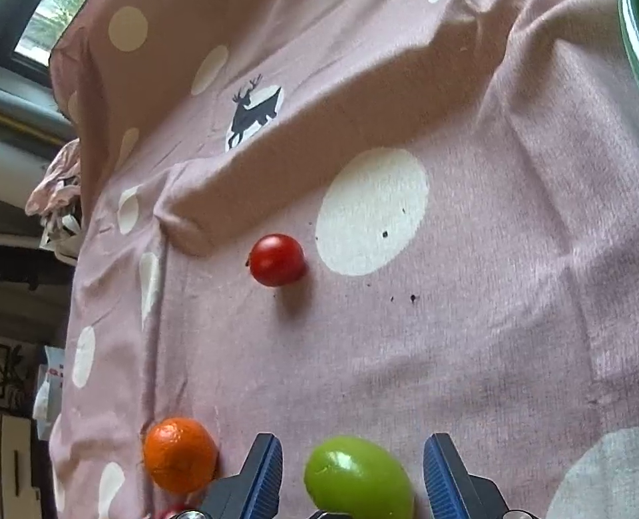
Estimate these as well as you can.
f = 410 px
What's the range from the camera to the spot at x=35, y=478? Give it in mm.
Approximately 1428 millimeters

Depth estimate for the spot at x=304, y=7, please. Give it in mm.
Approximately 332 millimeters

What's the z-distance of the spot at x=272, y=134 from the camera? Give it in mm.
Approximately 233 millimeters

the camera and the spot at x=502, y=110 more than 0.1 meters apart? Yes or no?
Yes

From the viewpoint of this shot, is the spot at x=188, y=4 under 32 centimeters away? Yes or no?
No

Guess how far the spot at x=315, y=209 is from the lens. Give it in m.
Approximately 0.229 meters

